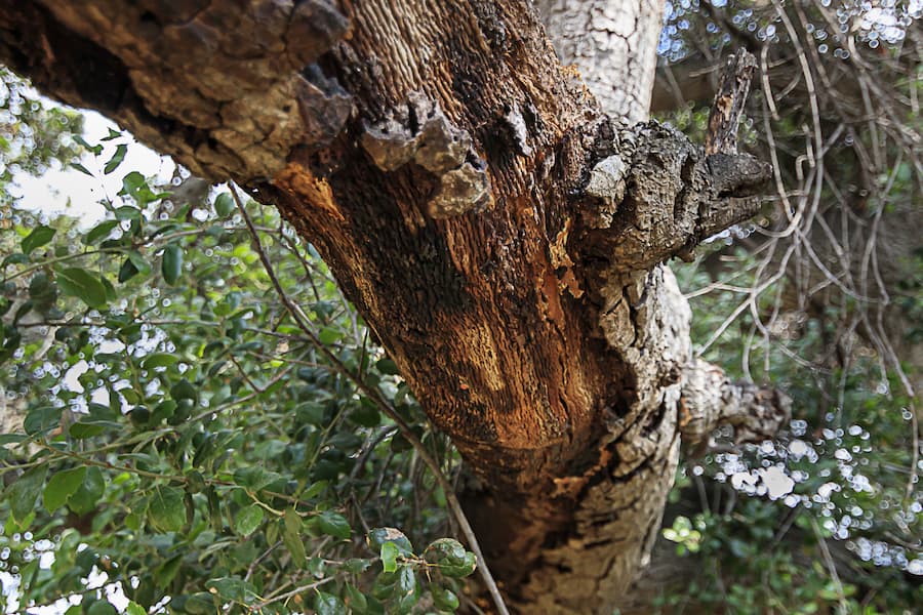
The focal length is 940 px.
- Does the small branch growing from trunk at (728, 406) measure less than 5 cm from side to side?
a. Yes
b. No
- b
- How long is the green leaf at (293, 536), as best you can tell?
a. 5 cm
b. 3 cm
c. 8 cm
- a
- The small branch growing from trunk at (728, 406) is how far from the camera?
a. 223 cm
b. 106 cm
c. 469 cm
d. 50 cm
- b
